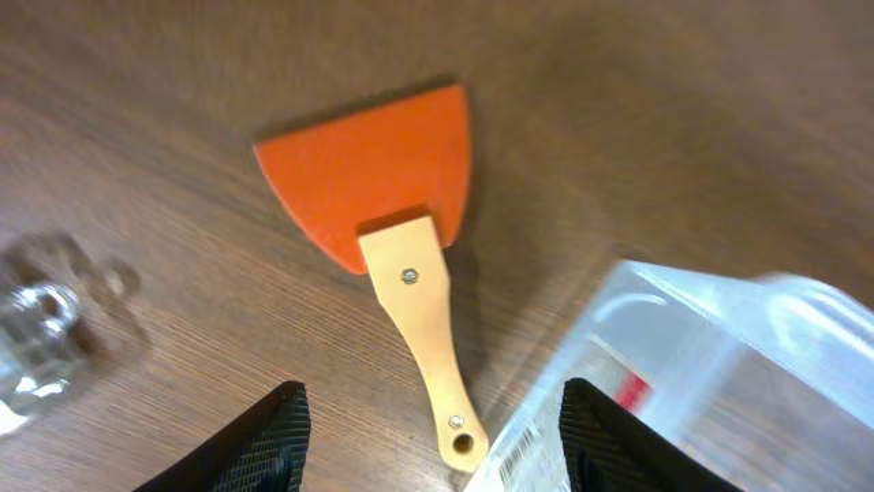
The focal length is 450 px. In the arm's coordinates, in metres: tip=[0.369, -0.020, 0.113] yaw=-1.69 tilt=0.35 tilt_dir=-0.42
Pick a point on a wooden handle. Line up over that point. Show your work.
Wooden handle: pixel (402, 248)
Spot straight below the gripper: (411, 292)
Offset right in the image ≈ -0.004 m
Offset up in the image ≈ 0.020 m
Image right, in the arm's axes = (cos(yaw), sin(yaw)) = (cos(-1.69), sin(-1.69)) = (-0.119, -0.993)
Image up, in the arm's axes = (-sin(yaw), cos(yaw)) = (0.993, -0.119)
Move = offset right × image right + offset up × image up = -0.004 × (-0.119, -0.993) + 0.020 × (0.993, -0.119) = (0.020, 0.002) m
New position = tip + move = (0.369, -0.020) + (0.020, 0.002) = (0.389, -0.018) m
Length of the move = √(0.020² + 0.002²) = 0.02010 m
Lined up before the move (within 0.02 m)? 0.02010 ≥ 0.02, so no
